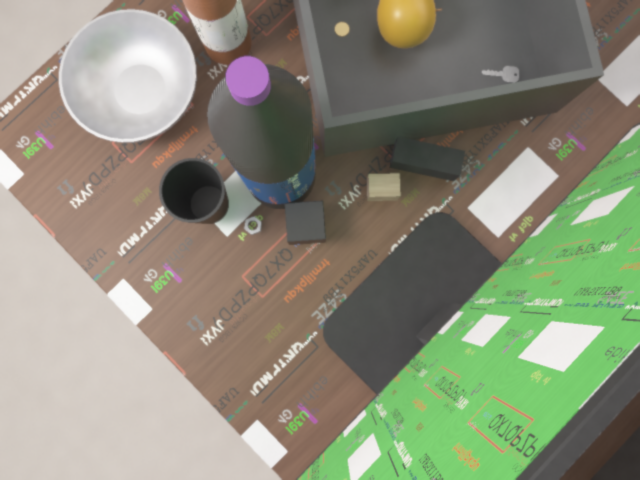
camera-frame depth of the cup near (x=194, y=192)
Approximately 691 mm.

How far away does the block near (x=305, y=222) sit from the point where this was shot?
Depth: 646 mm.

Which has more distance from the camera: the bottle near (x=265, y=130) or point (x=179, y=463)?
Point (x=179, y=463) is deeper.

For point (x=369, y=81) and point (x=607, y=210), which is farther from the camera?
Point (x=369, y=81) is deeper.

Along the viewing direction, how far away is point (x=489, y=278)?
It's roughly 539 mm from the lens.

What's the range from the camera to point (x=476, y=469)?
I'd estimate 246 mm.

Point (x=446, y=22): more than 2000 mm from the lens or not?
no

